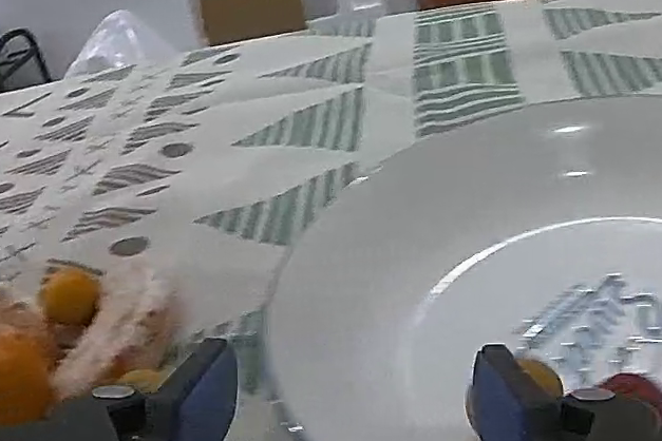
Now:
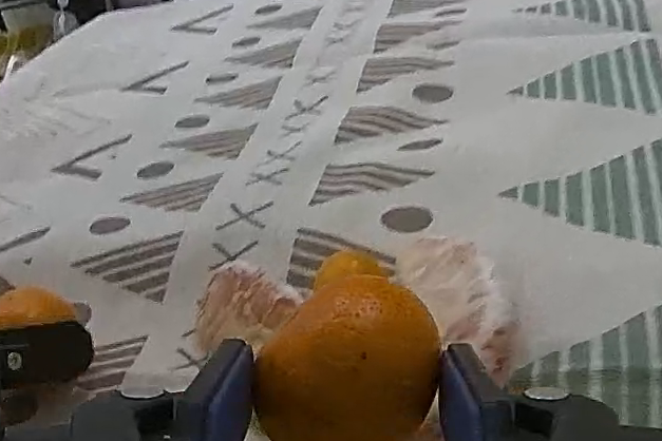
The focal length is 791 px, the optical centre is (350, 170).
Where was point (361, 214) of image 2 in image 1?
[96, 245]
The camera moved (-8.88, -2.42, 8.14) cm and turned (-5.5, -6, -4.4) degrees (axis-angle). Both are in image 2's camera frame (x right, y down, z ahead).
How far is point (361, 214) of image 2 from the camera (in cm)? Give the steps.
In image 1: (96, 245)
Lens distortion: too large to triangulate
Depth by eye ≈ 29.7 cm
